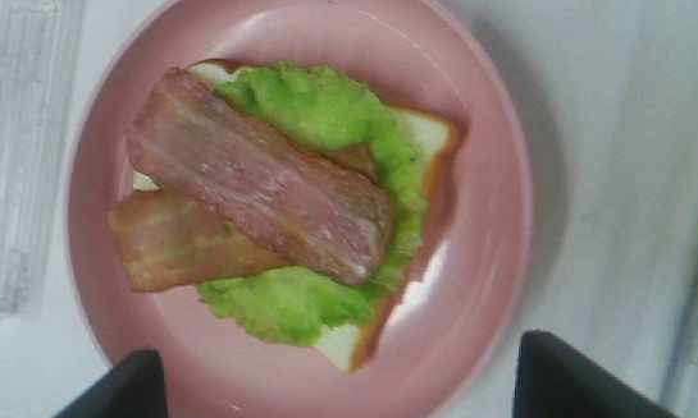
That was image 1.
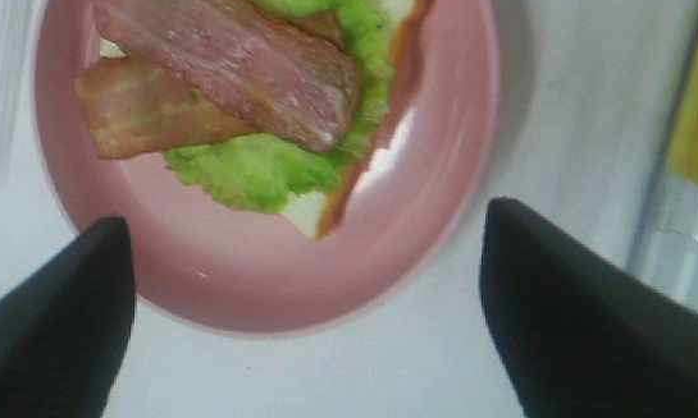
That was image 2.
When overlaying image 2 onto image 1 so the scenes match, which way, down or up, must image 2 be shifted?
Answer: down
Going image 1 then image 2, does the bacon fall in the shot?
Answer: no
